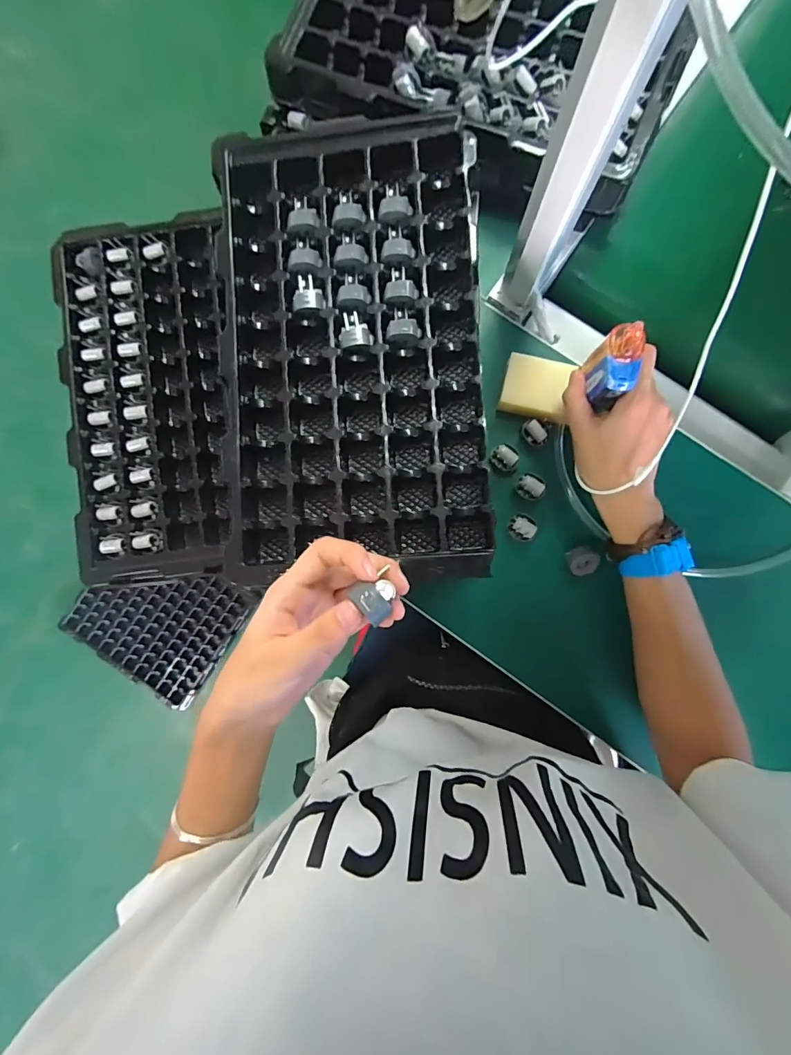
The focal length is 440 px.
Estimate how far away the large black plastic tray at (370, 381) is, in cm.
34.6
